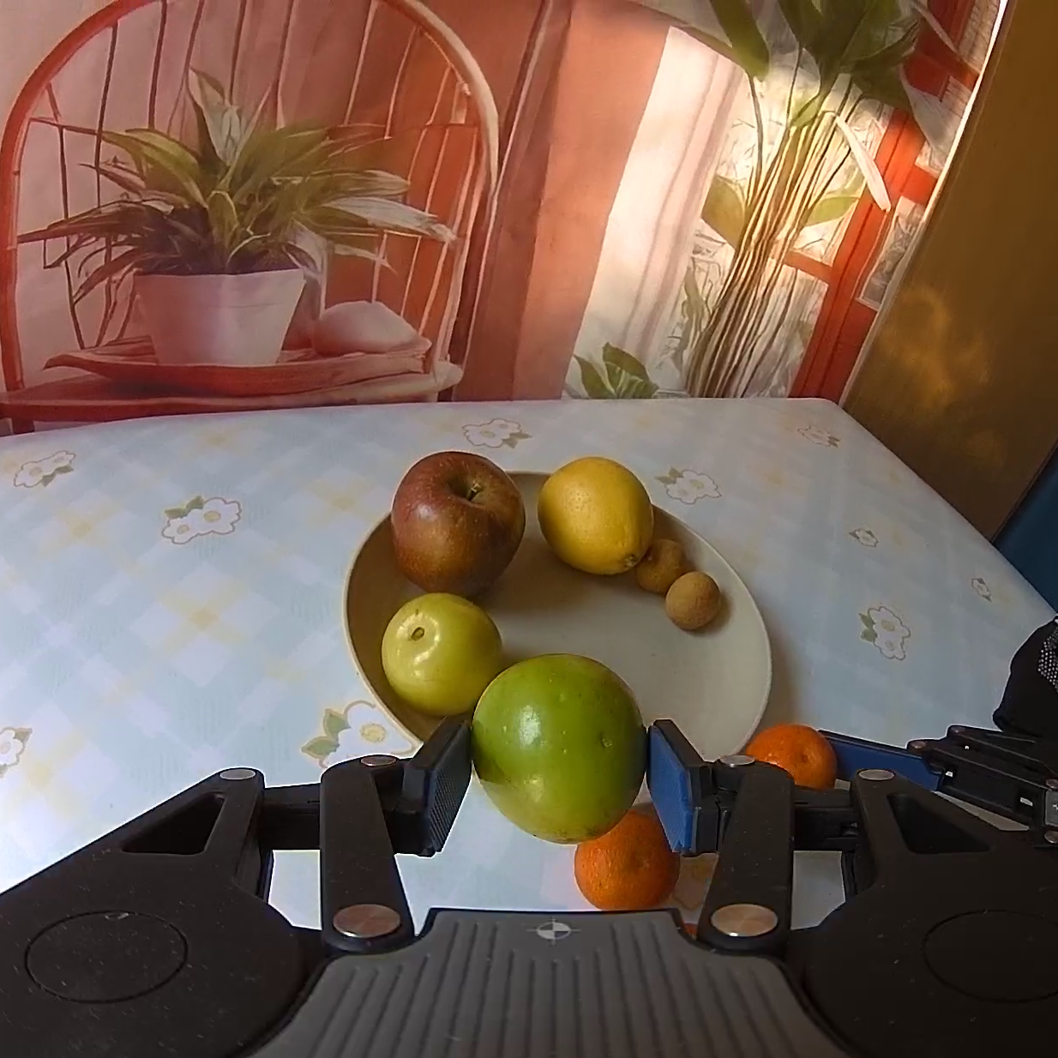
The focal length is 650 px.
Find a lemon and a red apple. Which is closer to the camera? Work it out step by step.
Lemon: pixel (593, 505), depth ≈ 30.3 cm
Red apple: pixel (455, 508), depth ≈ 26.7 cm
Depths: 26.7 < 30.3
Closer to the camera: red apple
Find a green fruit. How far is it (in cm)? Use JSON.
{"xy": [560, 744], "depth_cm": 13.1}
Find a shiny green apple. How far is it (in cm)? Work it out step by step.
Pixel: (441, 648)
Edge pixels: (405, 701), (474, 604)
Size in the image = √((474 - 405)² + (701 - 604)²) = 119 px
Real size ≈ 4.5 cm
Distance from the camera = focal length × real size / size in the image = 650 × 4.5 / 119 = 24.6 cm
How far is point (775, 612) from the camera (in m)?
0.351
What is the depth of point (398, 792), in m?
0.104
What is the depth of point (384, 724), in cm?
25.1
